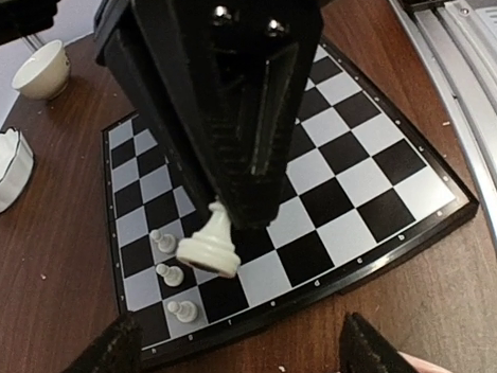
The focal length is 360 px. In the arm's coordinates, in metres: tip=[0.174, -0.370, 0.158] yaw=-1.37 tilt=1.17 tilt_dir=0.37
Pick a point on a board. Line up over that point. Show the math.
Board: pixel (370, 194)
Where the gripper would land: (327, 366)
Gap right in the picture ~ 0.046 m
Gap up in the picture ~ 0.111 m
Picture right, in the arm's axes = (cos(yaw), sin(yaw)) = (cos(-1.37), sin(-1.37)) = (0.199, -0.980)
Picture up, in the arm's axes = (-sin(yaw), cos(yaw)) = (0.980, 0.199)
Move = gap right * picture right + gap up * picture up = 0.046 * (0.199, -0.980) + 0.111 * (0.980, 0.199) = (0.118, -0.023) m
Target = tip + move = (0.174, -0.370) + (0.118, -0.023) = (0.292, -0.393) m
Distance to move = sqrt(0.118**2 + (-0.023)**2) = 0.120 m
Lined up to begin with (within 0.02 m)? 0.120 >= 0.02, so no
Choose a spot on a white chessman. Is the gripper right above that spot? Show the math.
White chessman: pixel (183, 311)
Where the gripper would land: (327, 366)
Gap right in the picture ~ -0.093 m
Gap up in the picture ~ 0.043 m
Picture right, in the arm's axes = (cos(yaw), sin(yaw)) = (cos(-1.37), sin(-1.37)) = (0.199, -0.980)
Picture up, in the arm's axes = (-sin(yaw), cos(yaw)) = (0.980, 0.199)
Move = gap right * picture right + gap up * picture up = -0.093 * (0.199, -0.980) + 0.043 * (0.980, 0.199) = (0.024, 0.100) m
Target = tip + move = (0.174, -0.370) + (0.024, 0.100) = (0.198, -0.270) m
Distance to move = sqrt(0.024**2 + 0.100**2) = 0.103 m
Lined up (within 0.02 m)? 0.103 >= 0.02, so no
